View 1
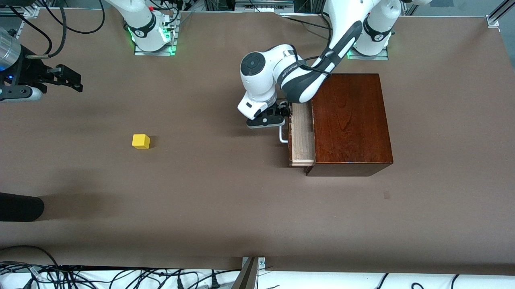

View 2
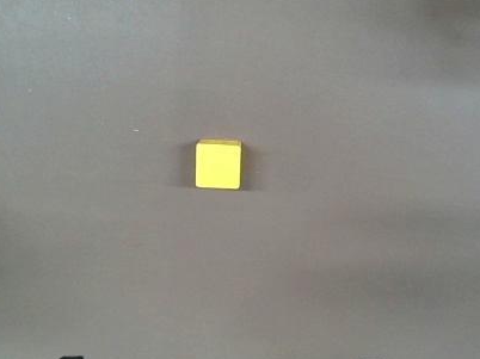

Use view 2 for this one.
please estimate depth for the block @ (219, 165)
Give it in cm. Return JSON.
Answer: {"estimate_cm": 51.5}
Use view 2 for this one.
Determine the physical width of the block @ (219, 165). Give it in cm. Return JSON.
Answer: {"estimate_cm": 5.3}
